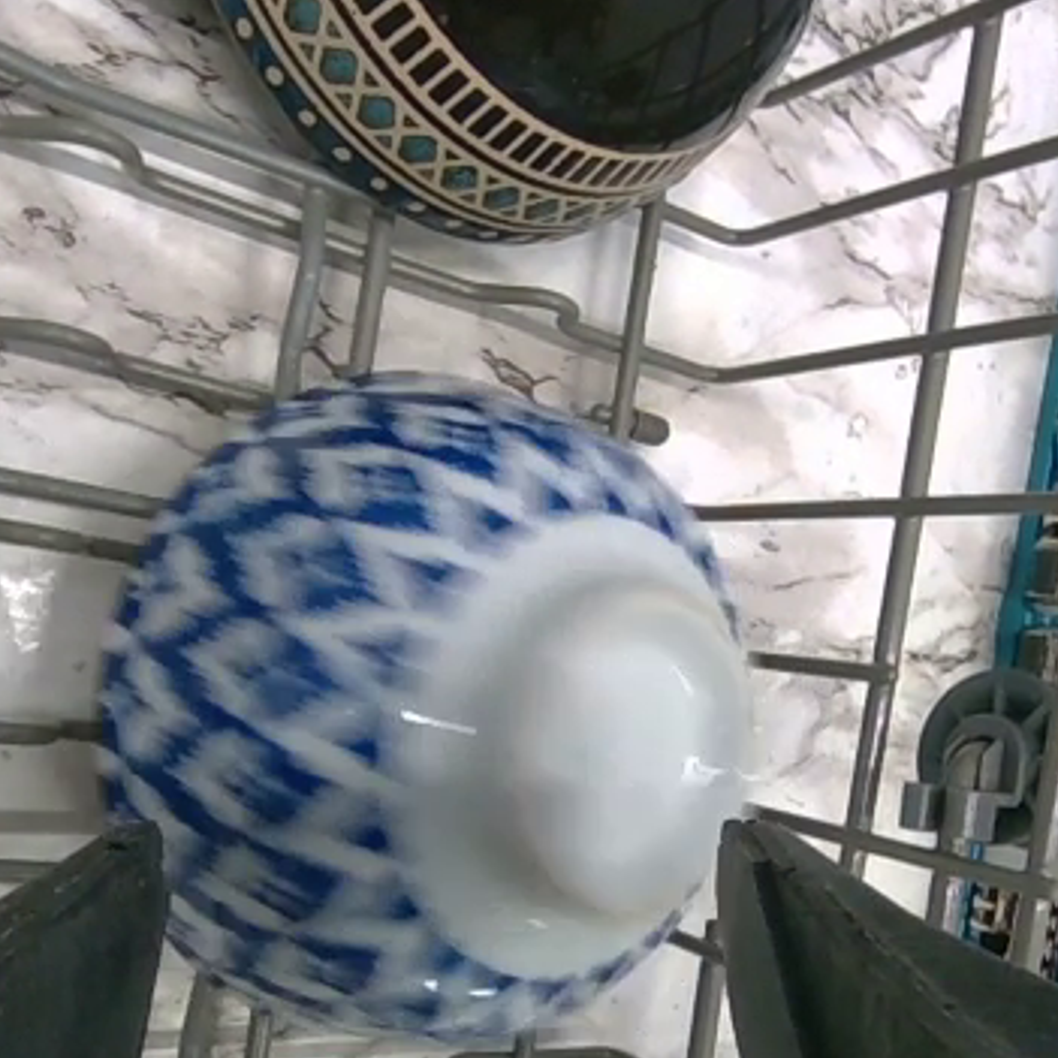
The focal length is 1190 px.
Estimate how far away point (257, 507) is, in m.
0.148
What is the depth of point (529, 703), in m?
0.138
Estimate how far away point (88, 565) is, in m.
0.190
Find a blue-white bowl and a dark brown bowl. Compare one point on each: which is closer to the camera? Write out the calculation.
Blue-white bowl: at (339, 664), depth: about 13.9 cm
Dark brown bowl: at (519, 58), depth: about 16.4 cm
Comparison: 13.9 < 16.4
Closer to the camera: blue-white bowl
